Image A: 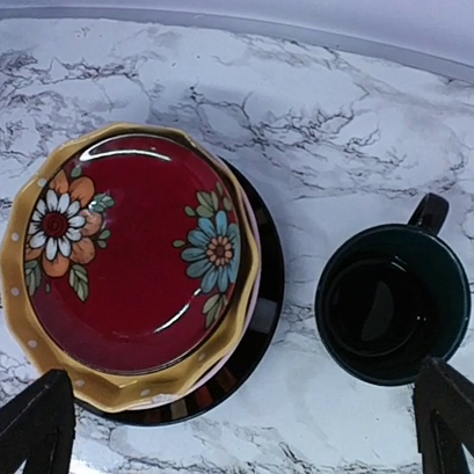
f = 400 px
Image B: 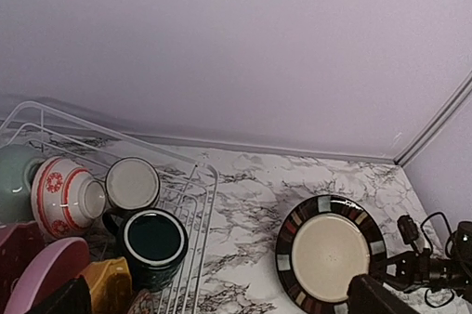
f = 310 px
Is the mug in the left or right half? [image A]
Right.

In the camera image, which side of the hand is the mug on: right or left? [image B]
Left.

